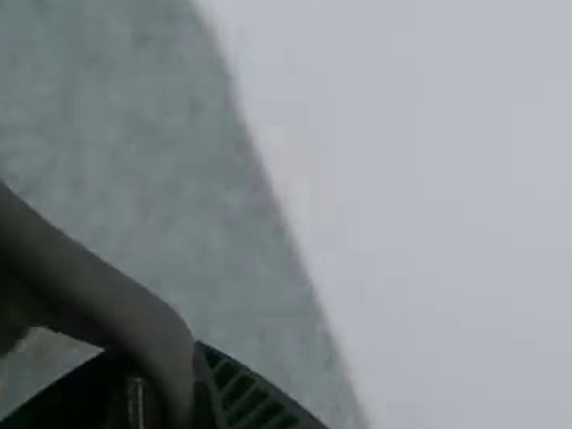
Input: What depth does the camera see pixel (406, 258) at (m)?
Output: about 0.419 m
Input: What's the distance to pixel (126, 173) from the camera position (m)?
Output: about 0.303 m
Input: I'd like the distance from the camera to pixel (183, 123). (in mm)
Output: about 344 mm
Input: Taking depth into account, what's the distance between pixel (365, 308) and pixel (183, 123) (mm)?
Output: about 180 mm
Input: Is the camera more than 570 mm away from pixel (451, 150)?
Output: nope
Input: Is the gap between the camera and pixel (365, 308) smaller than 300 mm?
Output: nope
